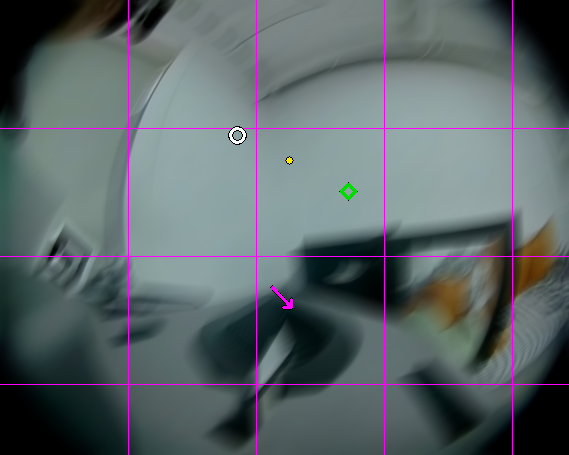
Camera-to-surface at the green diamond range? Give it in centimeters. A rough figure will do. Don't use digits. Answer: eighty-nine centimetres
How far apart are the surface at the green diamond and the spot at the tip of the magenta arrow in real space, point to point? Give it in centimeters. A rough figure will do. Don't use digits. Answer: ninety-seven centimetres
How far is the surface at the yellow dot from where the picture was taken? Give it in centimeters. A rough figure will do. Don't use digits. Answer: one hundred ten centimetres
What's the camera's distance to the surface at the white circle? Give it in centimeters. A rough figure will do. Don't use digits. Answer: eighty-two centimetres
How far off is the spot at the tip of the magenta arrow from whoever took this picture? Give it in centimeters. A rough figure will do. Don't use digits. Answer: nine centimetres
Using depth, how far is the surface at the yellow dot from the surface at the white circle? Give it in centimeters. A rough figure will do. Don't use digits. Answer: forty-seven centimetres
